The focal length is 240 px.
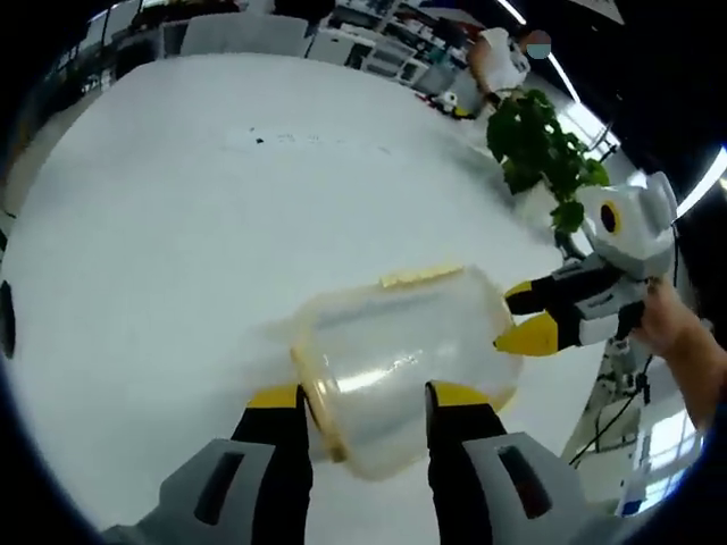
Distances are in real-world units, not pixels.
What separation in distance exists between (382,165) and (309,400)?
33.2 centimetres

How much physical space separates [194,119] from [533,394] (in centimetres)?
64.9

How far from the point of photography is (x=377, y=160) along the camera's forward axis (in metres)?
0.343

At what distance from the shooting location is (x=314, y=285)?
207mm

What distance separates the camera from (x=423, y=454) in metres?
0.163

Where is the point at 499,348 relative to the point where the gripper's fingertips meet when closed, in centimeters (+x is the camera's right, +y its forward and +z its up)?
(9.1, 1.7, 0.0)

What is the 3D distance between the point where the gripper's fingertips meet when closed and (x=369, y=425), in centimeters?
7.5

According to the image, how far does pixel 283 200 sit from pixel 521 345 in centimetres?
25.1

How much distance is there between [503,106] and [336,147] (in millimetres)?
414

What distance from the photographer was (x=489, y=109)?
58.3cm

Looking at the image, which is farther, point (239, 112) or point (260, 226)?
point (239, 112)

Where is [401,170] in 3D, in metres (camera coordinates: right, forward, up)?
(0.051, 0.356, 0.163)

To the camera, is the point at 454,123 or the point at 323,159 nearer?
the point at 323,159

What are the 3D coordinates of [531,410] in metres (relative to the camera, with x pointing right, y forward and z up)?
(0.229, 0.243, -0.194)

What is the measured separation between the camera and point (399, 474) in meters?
0.151

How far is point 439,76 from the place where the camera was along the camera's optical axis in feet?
6.356

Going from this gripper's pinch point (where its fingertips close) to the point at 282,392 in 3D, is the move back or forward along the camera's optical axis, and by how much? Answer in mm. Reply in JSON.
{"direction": "back", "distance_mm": 32}

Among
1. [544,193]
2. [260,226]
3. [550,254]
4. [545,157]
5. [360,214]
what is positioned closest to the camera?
[260,226]

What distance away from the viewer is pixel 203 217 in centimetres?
18.7

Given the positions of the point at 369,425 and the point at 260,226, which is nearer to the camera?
the point at 369,425

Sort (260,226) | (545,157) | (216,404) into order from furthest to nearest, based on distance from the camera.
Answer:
(545,157), (260,226), (216,404)

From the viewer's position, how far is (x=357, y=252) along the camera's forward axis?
243mm

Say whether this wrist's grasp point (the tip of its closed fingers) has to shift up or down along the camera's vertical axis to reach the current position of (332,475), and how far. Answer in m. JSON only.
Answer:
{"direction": "down", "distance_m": 0.103}

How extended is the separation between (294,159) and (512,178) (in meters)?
0.473

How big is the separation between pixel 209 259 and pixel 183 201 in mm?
80

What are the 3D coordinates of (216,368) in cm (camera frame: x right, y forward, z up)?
(-11.1, 14.0, -6.9)

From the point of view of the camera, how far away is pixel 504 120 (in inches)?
15.83
